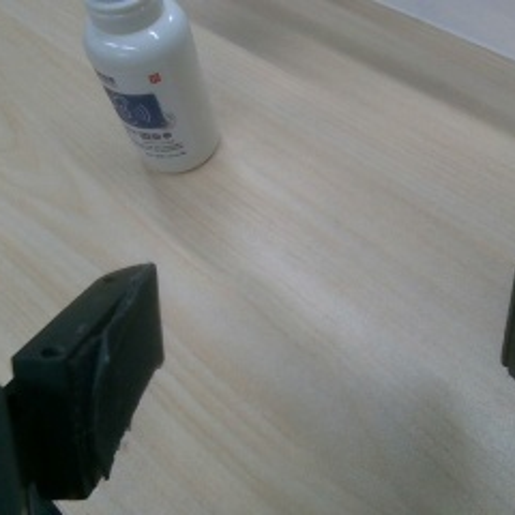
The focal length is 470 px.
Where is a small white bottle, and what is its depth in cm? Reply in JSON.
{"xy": [151, 91], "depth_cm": 13.5}
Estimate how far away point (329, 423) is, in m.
0.12
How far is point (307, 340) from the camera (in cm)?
13.6
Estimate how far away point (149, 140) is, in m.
0.15
